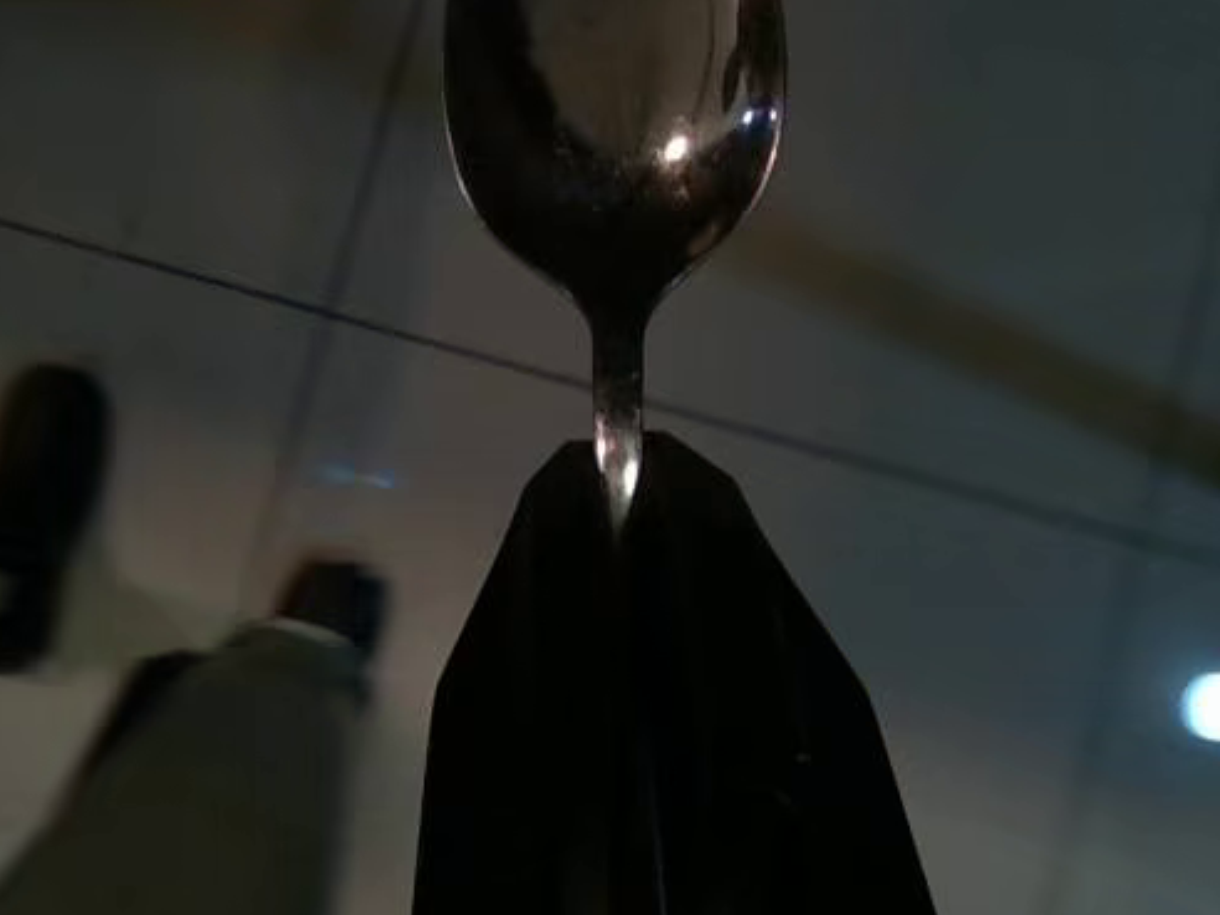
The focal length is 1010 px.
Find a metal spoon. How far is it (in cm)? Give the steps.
Position in the image: (616, 48)
Edge pixels: (450, 145), (777, 145)
Apparent size = 777 − 450 = 327 px
True size ≈ 3.7 cm
Depth = focal length × true size ÷ apparent size = 1010 × 3.7 ÷ 327 = 11.4 cm
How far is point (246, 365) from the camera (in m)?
0.640
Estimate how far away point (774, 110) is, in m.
0.111
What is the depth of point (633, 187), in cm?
10.8
